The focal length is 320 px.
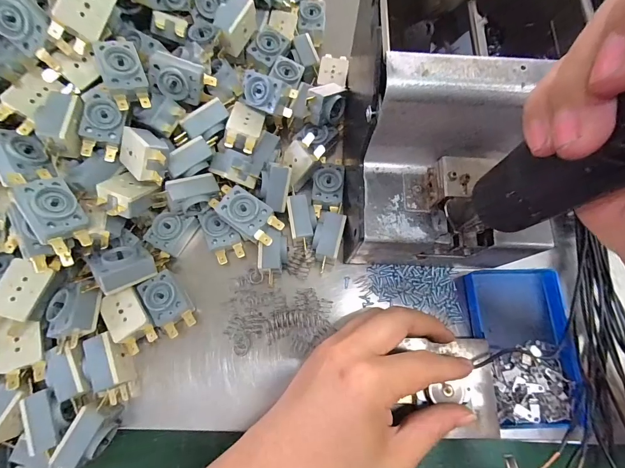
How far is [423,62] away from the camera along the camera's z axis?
0.158 m

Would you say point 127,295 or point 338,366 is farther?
point 127,295

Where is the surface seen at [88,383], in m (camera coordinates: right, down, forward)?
(-0.151, 0.101, 0.219)

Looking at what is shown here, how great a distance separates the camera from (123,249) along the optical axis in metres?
0.241

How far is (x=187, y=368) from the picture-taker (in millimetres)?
248

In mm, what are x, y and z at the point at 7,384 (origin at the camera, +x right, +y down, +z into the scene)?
(-202, 100, 215)

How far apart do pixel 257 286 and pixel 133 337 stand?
0.314ft

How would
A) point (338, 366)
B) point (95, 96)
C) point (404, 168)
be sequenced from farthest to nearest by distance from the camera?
point (95, 96) > point (404, 168) > point (338, 366)

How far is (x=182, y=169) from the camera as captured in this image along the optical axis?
24.7 cm

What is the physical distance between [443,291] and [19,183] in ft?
1.012

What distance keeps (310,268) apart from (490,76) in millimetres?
178

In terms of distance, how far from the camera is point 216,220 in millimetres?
263

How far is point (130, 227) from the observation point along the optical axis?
269mm

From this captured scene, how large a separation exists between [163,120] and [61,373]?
0.191 m

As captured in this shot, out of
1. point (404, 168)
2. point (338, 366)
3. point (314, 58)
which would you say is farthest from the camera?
point (314, 58)

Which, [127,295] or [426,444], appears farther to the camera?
[127,295]

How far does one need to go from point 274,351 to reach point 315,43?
0.305 m

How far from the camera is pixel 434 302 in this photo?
10.50 inches

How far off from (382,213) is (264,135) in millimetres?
134

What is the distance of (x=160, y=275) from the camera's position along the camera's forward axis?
251 millimetres

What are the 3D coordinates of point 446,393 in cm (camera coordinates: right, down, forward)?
(8.6, 10.2, 20.8)

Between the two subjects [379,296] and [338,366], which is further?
[379,296]

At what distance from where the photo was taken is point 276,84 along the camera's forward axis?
0.845 feet
